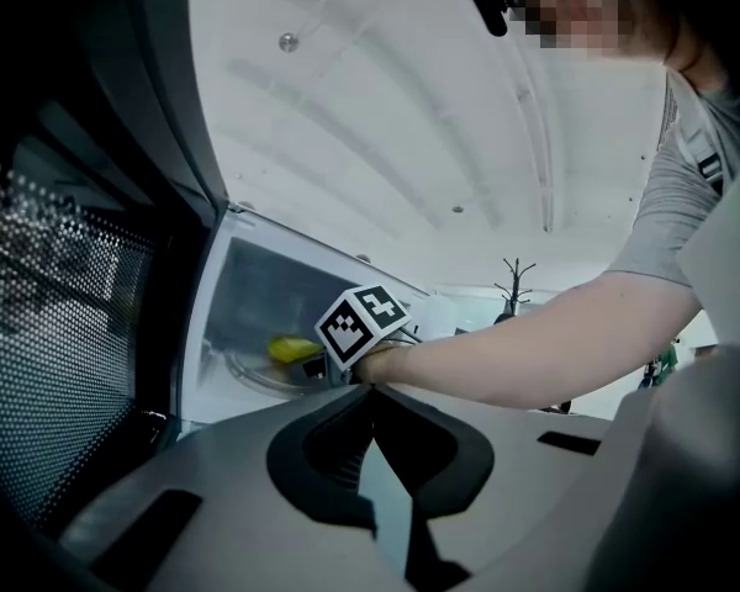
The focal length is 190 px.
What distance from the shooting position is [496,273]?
3789 millimetres

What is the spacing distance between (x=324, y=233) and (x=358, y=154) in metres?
3.325

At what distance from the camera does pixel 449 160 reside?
2576 mm

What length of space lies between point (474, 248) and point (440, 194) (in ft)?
5.474

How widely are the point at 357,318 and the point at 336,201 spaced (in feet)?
16.627

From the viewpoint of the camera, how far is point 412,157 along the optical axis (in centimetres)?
275.4

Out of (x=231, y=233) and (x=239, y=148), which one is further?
(x=239, y=148)

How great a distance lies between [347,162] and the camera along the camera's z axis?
319.1cm

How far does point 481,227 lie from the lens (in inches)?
155.30

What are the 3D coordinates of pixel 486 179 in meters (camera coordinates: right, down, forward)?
(2.042, -2.038, 2.626)

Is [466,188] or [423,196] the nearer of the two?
[466,188]

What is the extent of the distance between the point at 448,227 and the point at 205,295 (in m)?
5.193

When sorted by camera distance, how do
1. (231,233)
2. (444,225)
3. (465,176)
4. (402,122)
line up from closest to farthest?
(231,233) < (402,122) < (465,176) < (444,225)

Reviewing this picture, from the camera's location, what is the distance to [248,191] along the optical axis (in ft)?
13.725

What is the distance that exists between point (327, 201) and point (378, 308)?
202.24 inches

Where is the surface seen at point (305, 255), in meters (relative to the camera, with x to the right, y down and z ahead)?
(-0.073, -0.045, 0.200)

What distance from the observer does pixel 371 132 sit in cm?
245.5

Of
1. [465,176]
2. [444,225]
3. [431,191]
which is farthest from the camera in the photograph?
[444,225]

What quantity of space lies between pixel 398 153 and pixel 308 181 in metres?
2.247

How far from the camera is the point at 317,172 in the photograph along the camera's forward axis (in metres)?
3.563

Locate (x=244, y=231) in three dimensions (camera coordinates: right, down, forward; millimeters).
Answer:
(-125, -65, 160)

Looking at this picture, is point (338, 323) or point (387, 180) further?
point (387, 180)

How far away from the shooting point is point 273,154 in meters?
3.073
